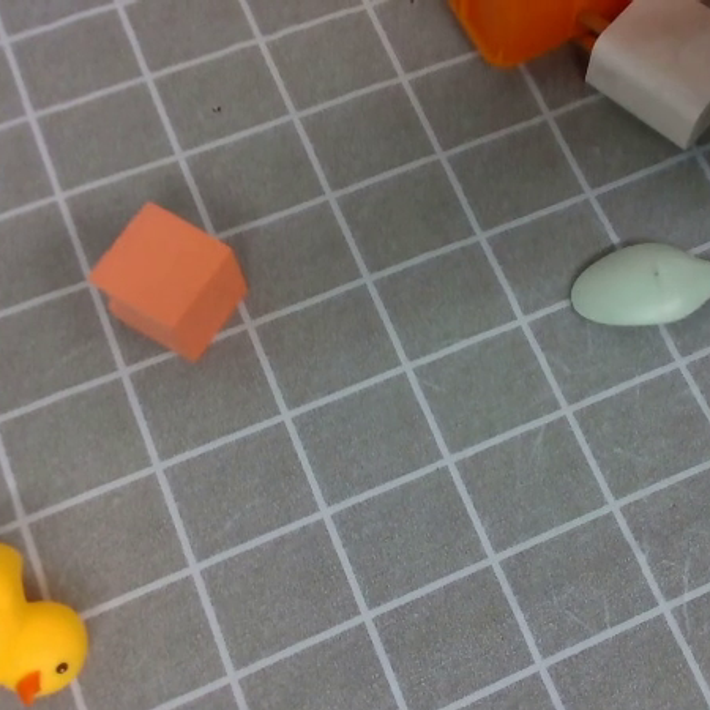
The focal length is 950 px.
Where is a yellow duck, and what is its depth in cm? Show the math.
Position in the image: (10, 639)
Endpoints: (21, 554), (21, 701)
Size in the image = 701 - 554 = 147 px
Real size ≈ 4.7 cm
Depth = focal length · real size / size in the image = 950 · 4.7 / 147 = 30.4 cm
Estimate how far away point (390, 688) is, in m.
0.342
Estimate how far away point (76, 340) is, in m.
0.373
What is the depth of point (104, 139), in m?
0.401
